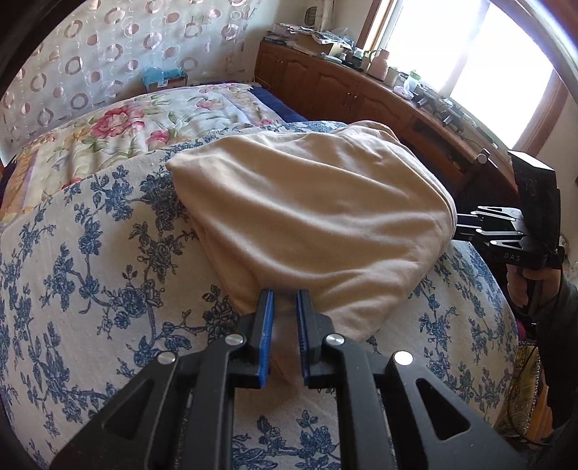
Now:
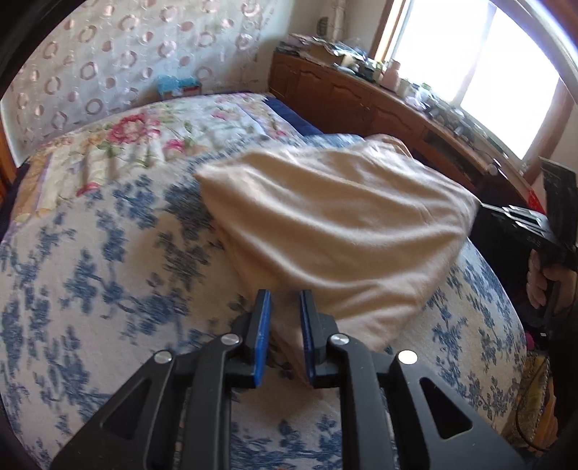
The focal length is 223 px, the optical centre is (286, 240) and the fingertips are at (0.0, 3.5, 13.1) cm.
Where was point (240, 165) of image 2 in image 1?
[212, 152]
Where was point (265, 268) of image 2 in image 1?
[237, 257]
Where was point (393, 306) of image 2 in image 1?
[375, 296]
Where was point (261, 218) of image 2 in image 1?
[231, 205]
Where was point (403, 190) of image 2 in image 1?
[384, 173]
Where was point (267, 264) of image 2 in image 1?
[239, 253]
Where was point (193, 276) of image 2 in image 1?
[167, 267]
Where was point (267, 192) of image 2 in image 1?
[238, 178]
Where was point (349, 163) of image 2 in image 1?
[329, 146]
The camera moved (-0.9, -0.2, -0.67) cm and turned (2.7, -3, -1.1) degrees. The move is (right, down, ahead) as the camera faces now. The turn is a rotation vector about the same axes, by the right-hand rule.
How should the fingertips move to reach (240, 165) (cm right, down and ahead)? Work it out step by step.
In image 1: (212, 152)
Lens distortion: too large to triangulate
Depth by eye ≈ 16.4 cm
Right of the camera ≈ -3.6 cm
Down from the camera ≈ -5.8 cm
From the fingertips = (right, down, depth) - fingertips = (-3.6, -5.8, 16.4) - (0.0, 3.5, 13.1) = (-3.6, -9.3, 3.3) cm
Between the fingers? no
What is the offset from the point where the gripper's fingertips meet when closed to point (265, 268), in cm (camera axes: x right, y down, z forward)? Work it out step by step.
In image 1: (237, 257)
Lens distortion: small
Without the rotation = (237, 257) rotated by (-2.7, 3, 1.1) degrees = (249, 267)
Parallax in x = 249 - 265 = -16 px
Pixels from centre = 249 - 286 = -37 px
Depth = (focal length × move right - pixels from centre × move ahead) / parallax = (223 × (-0.9) - (-37) × (-0.67)) / (-16) = (-200.7 - 24.79) / (-16) = -225.49 / (-16) = 14.1 cm
Right of the camera = (x - centre x) × depth / focal length = (265 - 286) × 14.1 / 223 = -1.3 cm
Down from the camera = (y - centre y) × depth / focal length = (268 - 240) × 14.1 / 223 = 1.8 cm
From the fingertips = (right, down, depth) - fingertips = (-1.3, 1.8, 14.1) - (0.0, 3.5, 13.1) = (-1.3, -1.7, 1.0) cm
Between the fingers? maybe
